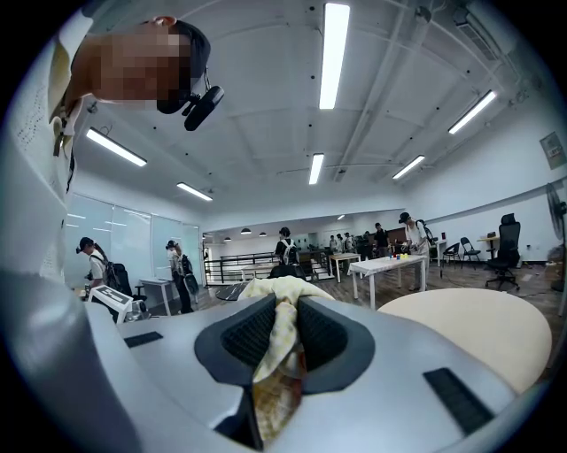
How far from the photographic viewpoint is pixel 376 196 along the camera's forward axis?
520.5 cm

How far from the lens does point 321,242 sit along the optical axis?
6.639m

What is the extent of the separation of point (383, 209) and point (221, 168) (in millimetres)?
6792

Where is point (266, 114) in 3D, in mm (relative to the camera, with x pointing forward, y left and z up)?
(2448, 423, 2676)

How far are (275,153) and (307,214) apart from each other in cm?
263.9

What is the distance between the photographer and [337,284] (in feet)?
13.549

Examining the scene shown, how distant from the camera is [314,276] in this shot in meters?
4.876

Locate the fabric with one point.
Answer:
(278,341)

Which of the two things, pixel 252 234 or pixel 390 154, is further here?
pixel 252 234

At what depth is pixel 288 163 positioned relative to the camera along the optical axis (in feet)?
14.085

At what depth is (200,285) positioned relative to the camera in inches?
191.67

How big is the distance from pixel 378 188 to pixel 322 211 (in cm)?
297.6

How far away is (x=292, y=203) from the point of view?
213.33 inches

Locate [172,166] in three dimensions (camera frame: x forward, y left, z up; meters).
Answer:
(3.187, 3.510, 2.032)

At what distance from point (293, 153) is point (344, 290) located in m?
4.406

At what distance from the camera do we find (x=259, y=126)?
108.83 inches

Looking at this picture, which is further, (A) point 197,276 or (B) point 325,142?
(A) point 197,276

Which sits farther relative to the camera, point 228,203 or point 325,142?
point 228,203
